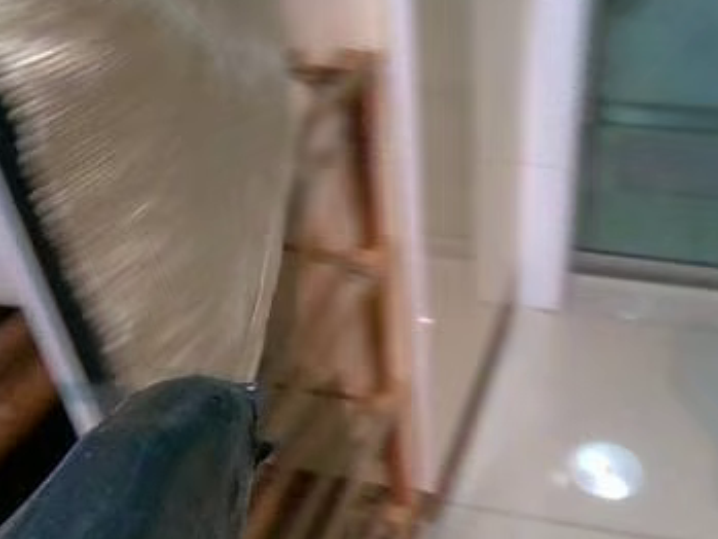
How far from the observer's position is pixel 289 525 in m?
0.754

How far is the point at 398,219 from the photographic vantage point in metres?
0.769

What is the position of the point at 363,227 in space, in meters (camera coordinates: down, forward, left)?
(-0.037, 0.763, -0.005)

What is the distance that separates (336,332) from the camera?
0.741m

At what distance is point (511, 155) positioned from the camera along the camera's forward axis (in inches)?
44.03

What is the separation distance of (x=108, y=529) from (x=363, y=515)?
88.6 cm

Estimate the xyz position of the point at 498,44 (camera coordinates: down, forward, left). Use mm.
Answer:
(-261, 971, -163)

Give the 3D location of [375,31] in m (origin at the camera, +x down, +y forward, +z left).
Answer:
(-0.188, 0.681, -0.015)

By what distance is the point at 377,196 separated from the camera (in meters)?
0.755

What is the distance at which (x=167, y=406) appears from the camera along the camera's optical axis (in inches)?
3.34

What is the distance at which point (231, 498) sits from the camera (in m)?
0.094

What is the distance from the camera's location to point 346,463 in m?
0.831

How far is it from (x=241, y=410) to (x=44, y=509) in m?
0.029

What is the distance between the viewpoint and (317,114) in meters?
0.631

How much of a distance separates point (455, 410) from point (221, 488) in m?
0.944

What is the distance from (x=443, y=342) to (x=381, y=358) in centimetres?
10.5

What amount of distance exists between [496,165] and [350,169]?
36.0 centimetres
